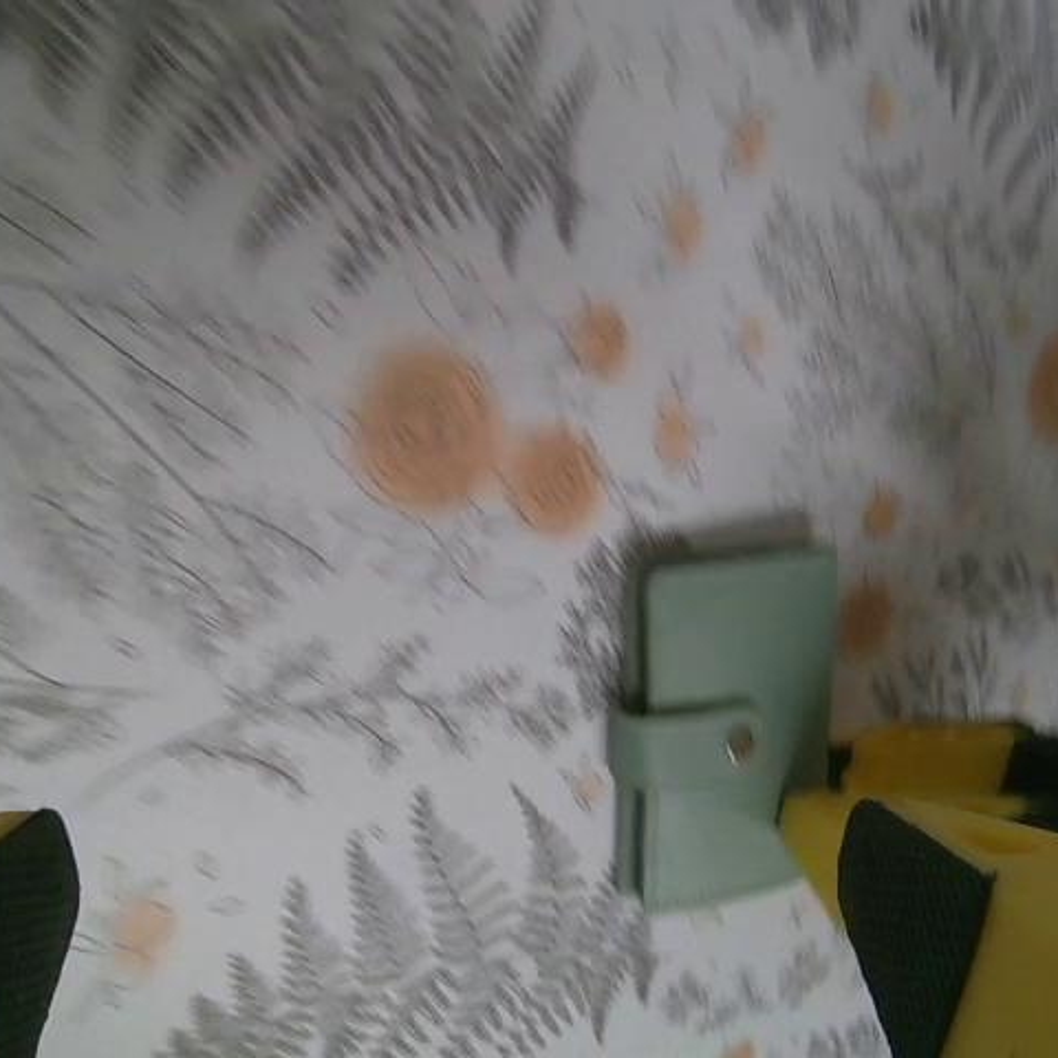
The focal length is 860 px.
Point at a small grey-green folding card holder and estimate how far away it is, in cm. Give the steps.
Location: (719, 728)
Edges: (707, 902), (730, 556)
Size in pixels = √((730 - 707)² + (902 - 556)²) = 347 px
True size ≈ 10.7 cm
Distance from the camera = focal length · true size / size in pixels = 860 · 10.7 / 347 = 26.5 cm
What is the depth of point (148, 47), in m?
0.167
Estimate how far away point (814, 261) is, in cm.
26.7
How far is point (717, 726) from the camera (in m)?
0.246
